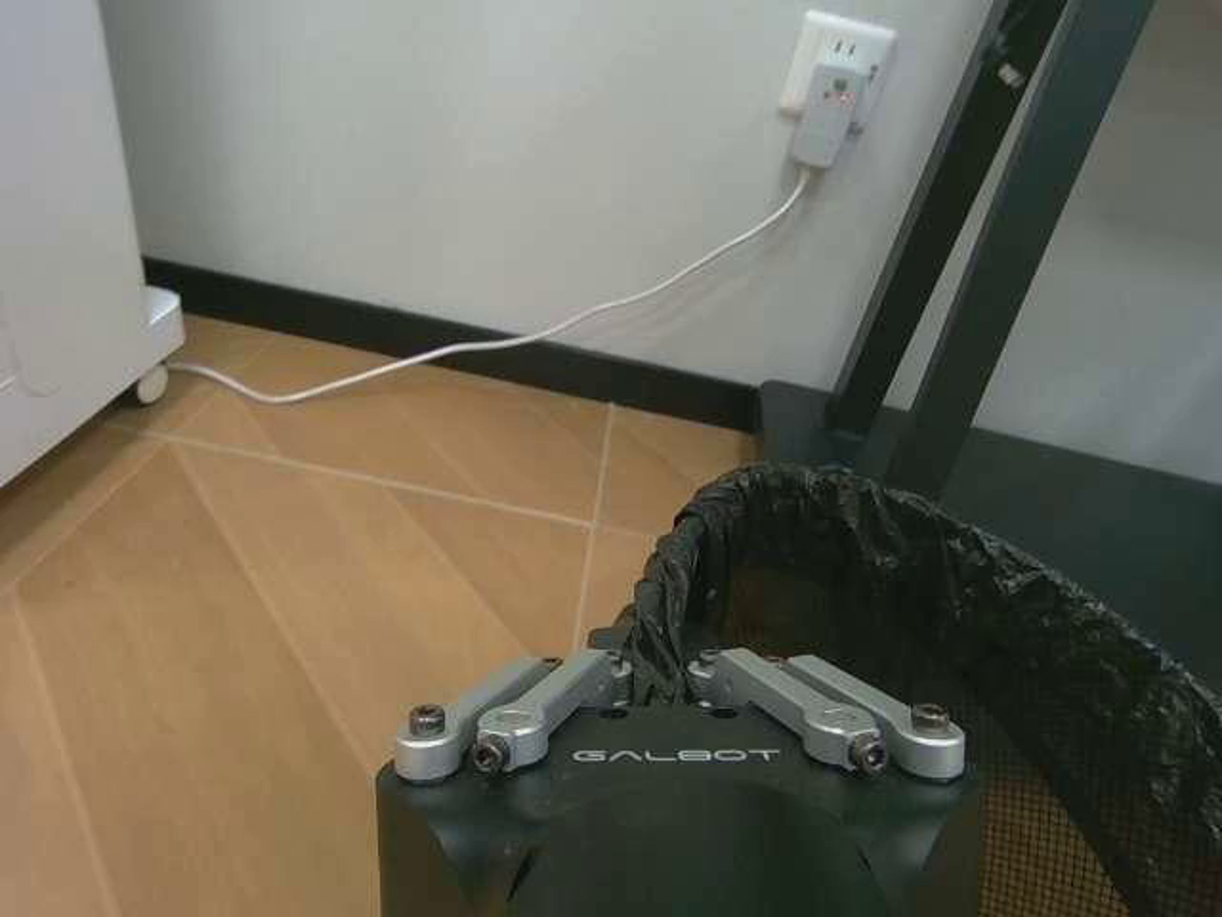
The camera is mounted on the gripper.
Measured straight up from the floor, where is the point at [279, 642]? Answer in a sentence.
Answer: Its height is 0.000 m.
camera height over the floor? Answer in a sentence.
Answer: It's 0.451 m up.
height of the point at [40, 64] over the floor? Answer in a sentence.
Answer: Its height is 0.312 m.
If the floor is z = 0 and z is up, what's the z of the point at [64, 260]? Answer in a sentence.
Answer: It's 0.187 m up.
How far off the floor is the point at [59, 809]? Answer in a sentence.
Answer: Its height is 0.000 m.
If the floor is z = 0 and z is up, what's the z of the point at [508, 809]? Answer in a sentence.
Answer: Its height is 0.333 m.
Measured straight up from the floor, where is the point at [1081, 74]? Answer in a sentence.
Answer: Its height is 0.442 m.
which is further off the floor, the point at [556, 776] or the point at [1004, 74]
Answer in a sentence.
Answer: The point at [1004, 74] is higher.
